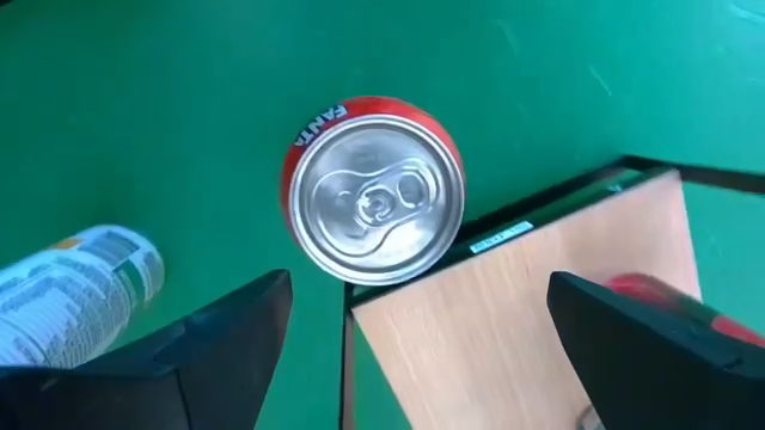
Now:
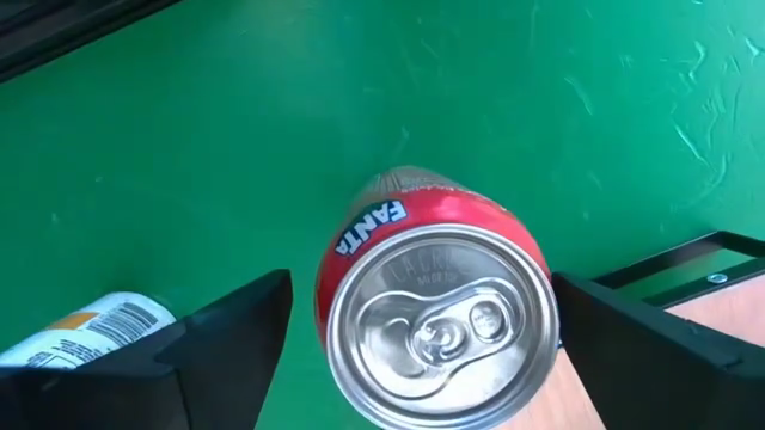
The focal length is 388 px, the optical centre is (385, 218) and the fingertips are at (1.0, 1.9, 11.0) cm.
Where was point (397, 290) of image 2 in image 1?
[342, 169]
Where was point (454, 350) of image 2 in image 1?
[387, 214]
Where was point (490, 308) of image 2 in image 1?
[412, 180]
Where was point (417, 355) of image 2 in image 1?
[359, 219]
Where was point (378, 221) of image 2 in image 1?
[326, 119]
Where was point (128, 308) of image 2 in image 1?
[112, 236]
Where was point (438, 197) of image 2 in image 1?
[372, 100]
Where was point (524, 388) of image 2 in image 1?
[439, 243]
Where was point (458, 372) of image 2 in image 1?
[391, 232]
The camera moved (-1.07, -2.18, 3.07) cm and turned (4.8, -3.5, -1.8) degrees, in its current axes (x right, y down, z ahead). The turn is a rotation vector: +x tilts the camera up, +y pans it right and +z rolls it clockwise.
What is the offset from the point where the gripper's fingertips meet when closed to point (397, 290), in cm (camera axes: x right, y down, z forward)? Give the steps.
Same point in image 1: (342, 169)
Lens distortion: small
Without the rotation = (342, 169) rotated by (-4.8, 3.5, 1.8) degrees = (367, 201)
Disparity in y = 201 - 290 = -89 px
Pixels from centre = 201 - 218 = -17 px
Depth = (focal length × move down - pixels from centre × move ahead) / disparity = (388 × (-2.18) - (-17) × 3.07) / (-89) = (-845.84 - (-52.19)) / (-89) = -793.65 / (-89) = 8.9 cm
Right of the camera = (x - centre x) × depth / focal length = (397 - 385) × 8.9 / 388 = 0.3 cm
Down from the camera = (y - centre y) × depth / focal length = (290 - 218) × 8.9 / 388 = 1.7 cm
From the fingertips = (right, down, depth) - fingertips = (0.3, 1.7, 8.9) - (1.0, 1.9, 11.0) = (-0.7, -0.2, -2.1) cm
Is that point where the fingertips would close? yes
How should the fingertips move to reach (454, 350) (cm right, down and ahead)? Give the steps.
Same point in image 1: (387, 214)
Lens distortion: small
Without the rotation = (387, 214) rotated by (-4.8, 3.5, 1.8) degrees = (410, 247)
Disparity in y = 247 - 350 = -103 px
Pixels from centre = 247 - 218 = 29 px
Depth = (focal length × move down - pixels from centre × move ahead) / disparity = (388 × (-2.18) - 29 × 3.07) / (-103) = (-845.84 - 89.03) / (-103) = -934.87 / (-103) = 9.1 cm
Right of the camera = (x - centre x) × depth / focal length = (454 - 385) × 9.1 / 388 = 1.6 cm
Down from the camera = (y - centre y) × depth / focal length = (350 - 218) × 9.1 / 388 = 3.1 cm
From the fingertips = (right, down, depth) - fingertips = (1.6, 3.1, 9.1) - (1.0, 1.9, 11.0) = (0.6, 1.2, -1.9) cm
Is that point where the fingertips would close? yes
